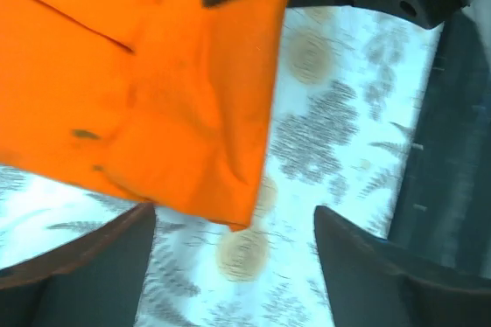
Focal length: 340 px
To be level with the cloth at <106, 85>, the gripper must still advance 8.1 cm.
The arm's lateral step to align the jaws with the cloth at <106, 85> is 7.4 cm to the left.
